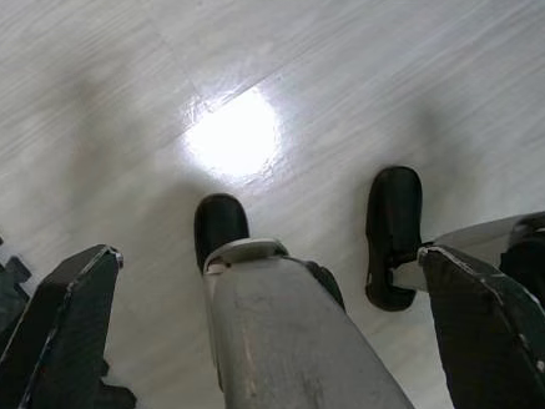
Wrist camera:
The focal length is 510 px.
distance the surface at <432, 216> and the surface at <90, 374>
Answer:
The distance is about 64.8 centimeters.
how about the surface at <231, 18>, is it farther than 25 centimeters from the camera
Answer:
yes
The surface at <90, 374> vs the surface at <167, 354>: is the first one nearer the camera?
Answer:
yes
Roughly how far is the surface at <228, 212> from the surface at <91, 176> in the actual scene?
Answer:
Around 17.6 centimeters.
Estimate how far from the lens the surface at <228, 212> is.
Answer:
It's about 61.7 centimeters away.
